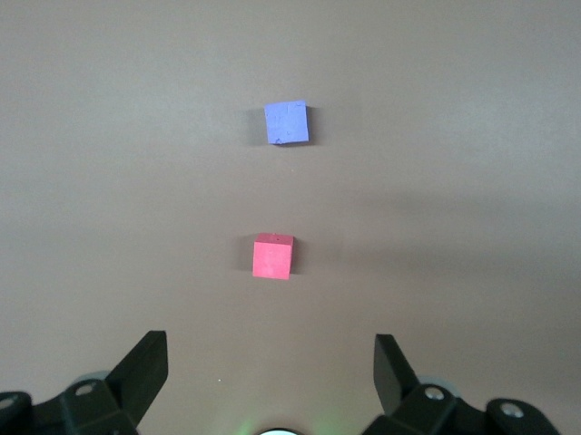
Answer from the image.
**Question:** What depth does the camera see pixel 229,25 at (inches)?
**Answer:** 21.9 in

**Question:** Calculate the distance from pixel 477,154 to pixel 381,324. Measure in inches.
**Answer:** 13.4 in

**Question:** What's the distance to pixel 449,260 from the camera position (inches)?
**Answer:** 24.3 in

